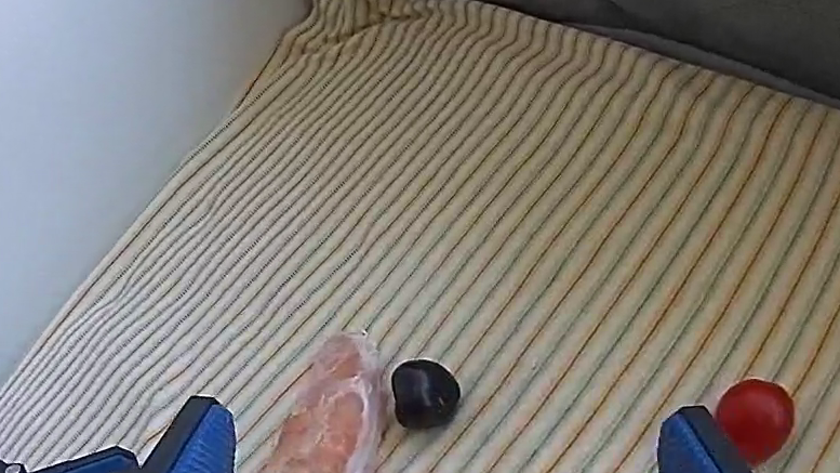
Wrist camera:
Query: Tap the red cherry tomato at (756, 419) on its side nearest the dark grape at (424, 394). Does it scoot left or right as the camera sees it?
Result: Right.
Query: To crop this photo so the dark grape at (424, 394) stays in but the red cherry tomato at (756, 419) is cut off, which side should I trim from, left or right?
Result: Right.
